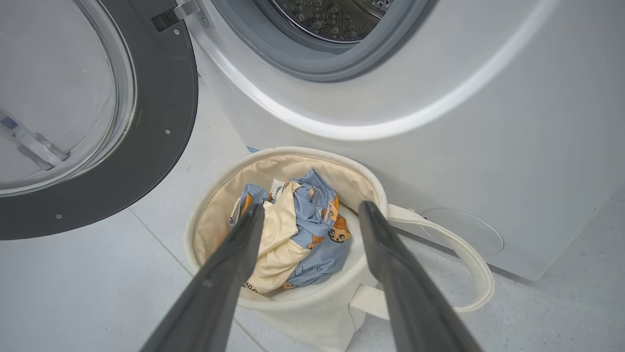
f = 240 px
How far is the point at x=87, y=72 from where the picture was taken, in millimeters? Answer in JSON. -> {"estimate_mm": 312}
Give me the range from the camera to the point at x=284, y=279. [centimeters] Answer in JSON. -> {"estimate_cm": 34.1}
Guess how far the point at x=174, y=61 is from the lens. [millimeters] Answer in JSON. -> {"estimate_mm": 372}
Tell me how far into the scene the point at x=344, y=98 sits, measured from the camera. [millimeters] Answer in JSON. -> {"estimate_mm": 326}
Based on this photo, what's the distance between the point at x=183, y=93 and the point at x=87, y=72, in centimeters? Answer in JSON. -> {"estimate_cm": 12.4}
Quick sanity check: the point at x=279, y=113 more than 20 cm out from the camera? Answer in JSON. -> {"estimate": true}
